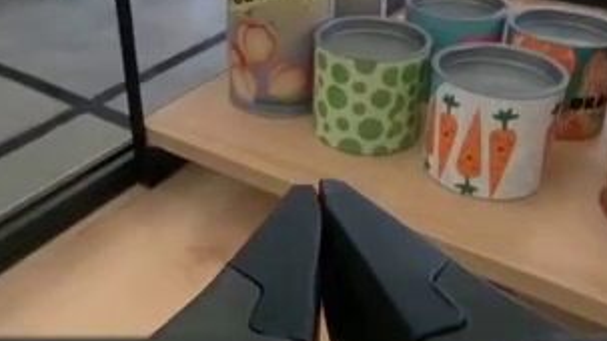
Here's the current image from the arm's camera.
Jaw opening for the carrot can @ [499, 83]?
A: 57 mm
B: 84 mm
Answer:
A
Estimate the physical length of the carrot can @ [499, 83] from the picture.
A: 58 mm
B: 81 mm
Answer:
B
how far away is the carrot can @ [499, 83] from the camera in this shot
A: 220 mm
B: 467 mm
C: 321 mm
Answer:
C
